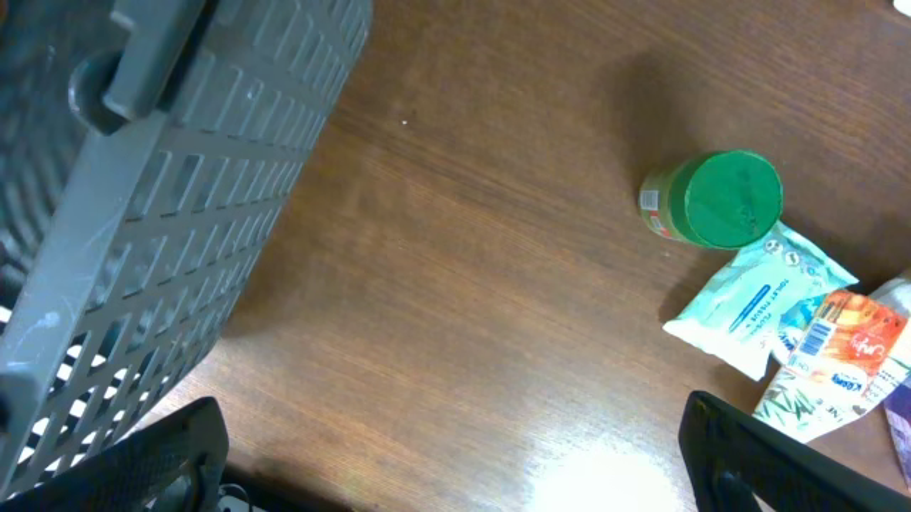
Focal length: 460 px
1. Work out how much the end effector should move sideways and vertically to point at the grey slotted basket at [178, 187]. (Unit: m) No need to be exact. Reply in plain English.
Shift 0.11m left and 0.02m up.
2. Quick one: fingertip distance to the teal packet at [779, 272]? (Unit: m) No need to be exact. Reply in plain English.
That's about 0.35m.
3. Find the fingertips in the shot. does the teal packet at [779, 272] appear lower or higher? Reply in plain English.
The teal packet at [779, 272] is higher in the shot.
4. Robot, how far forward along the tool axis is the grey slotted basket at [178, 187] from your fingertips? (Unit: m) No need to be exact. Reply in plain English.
Something like 0.10m.
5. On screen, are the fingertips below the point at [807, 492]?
No.
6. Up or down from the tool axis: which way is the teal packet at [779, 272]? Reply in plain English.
Go down.
